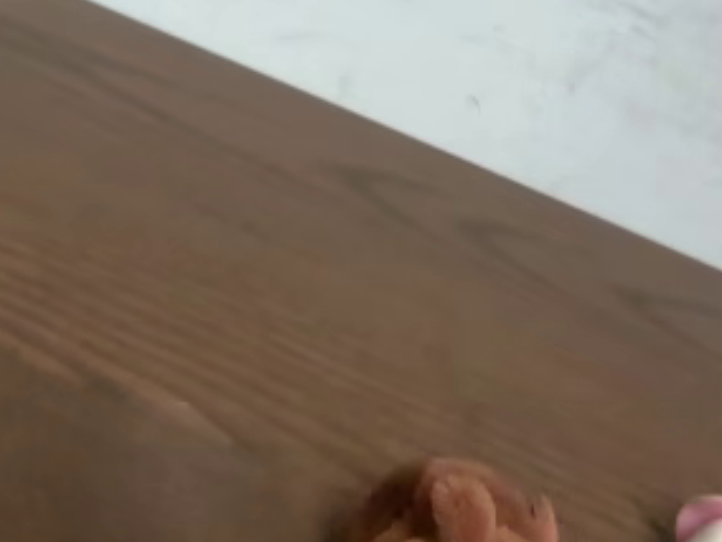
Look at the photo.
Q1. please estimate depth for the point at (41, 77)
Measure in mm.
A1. 479

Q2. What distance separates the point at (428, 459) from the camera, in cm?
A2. 34.5

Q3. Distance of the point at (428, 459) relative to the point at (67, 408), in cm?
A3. 14.7

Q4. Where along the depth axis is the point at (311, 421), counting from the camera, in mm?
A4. 338

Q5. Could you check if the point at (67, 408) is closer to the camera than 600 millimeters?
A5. yes

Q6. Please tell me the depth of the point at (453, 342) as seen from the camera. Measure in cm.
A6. 42.0

